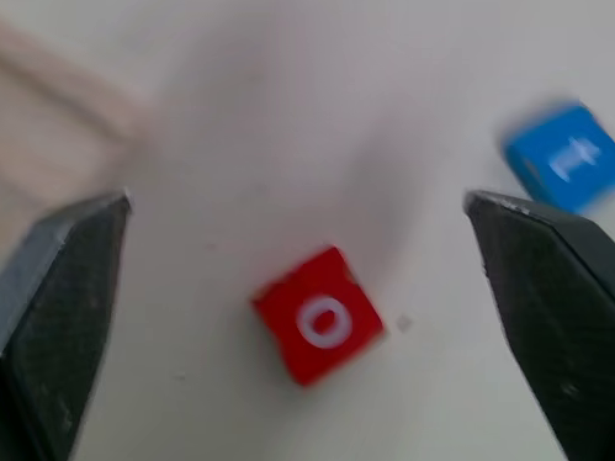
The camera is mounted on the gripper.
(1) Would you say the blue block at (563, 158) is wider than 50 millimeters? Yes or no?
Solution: no
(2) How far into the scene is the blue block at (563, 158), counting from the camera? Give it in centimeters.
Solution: The blue block at (563, 158) has a depth from the camera of 15.3 centimeters.
